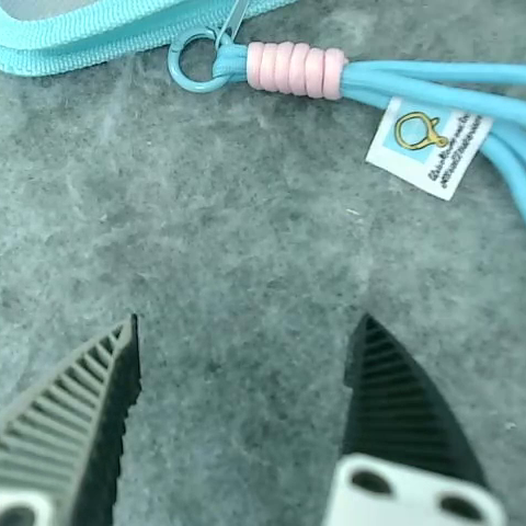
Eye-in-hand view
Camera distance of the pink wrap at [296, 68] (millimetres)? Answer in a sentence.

The pink wrap at [296, 68] lies at roughly 147 mm from the camera.

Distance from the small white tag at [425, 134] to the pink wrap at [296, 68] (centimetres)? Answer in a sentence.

The segment joining the pink wrap at [296, 68] and the small white tag at [425, 134] has a length of 4.3 cm.

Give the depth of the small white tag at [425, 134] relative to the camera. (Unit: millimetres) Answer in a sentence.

The small white tag at [425, 134] lies at roughly 147 mm from the camera.

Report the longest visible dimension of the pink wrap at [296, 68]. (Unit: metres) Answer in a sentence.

The physical length of the pink wrap at [296, 68] comes to roughly 0.028 m.

